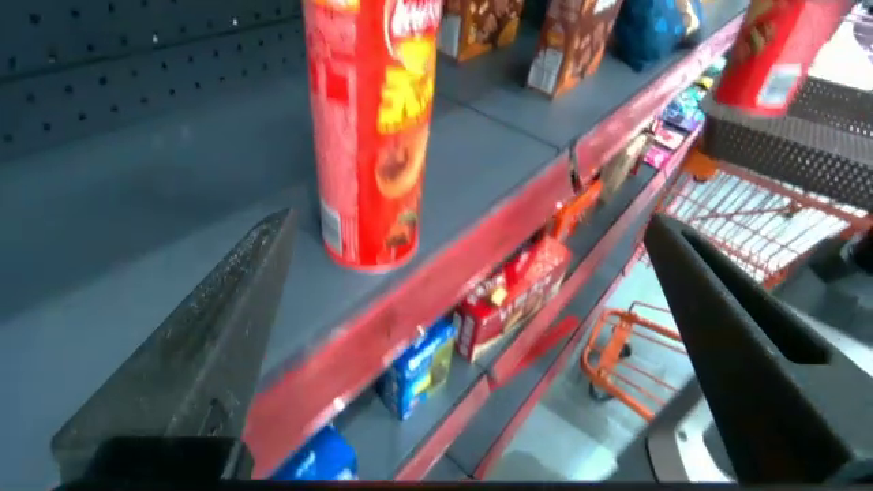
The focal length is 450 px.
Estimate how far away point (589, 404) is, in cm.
130.6
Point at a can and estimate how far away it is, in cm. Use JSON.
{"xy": [371, 38], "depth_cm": 18.9}
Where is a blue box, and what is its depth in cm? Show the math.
Pixel: (416, 374)
Edges: (386, 405), (453, 337)
Apparent size = √((453 - 386)² + (405 - 337)²) = 95 px
Physical size ≈ 12.9 cm
Depth = focal length · physical size / apparent size = 450 · 12.9 / 95 = 61.1 cm
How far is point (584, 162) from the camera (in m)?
0.462
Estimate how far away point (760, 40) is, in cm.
37.6
